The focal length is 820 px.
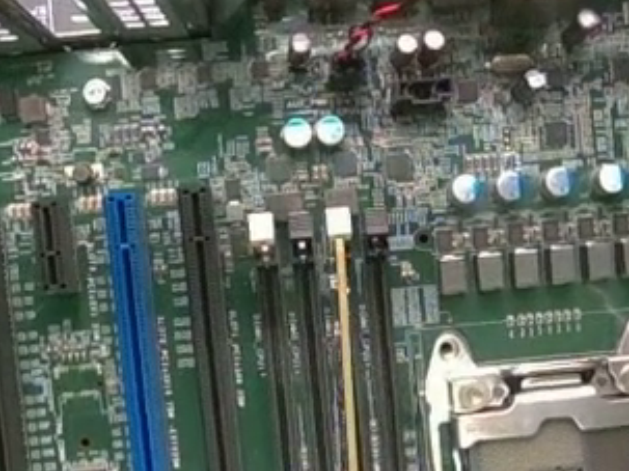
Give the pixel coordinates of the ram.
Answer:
(349, 382)

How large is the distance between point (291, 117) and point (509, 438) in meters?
0.111

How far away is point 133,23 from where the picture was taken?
21.9 cm

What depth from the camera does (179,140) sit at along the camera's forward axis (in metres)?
0.236

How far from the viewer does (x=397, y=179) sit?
0.236 meters

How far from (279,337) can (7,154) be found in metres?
0.094

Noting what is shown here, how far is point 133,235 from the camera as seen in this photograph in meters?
0.226

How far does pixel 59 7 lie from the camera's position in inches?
8.01

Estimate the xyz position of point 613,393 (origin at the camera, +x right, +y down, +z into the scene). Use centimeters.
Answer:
(8.6, 4.6, 23.3)

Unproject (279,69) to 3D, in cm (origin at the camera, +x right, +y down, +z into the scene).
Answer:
(-1.0, -4.7, 23.7)

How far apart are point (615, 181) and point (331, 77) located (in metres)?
0.085

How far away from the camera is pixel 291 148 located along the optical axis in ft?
0.775

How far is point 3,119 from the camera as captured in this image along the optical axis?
236 millimetres

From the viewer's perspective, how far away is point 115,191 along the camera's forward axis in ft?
0.749

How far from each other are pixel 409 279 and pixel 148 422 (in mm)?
84
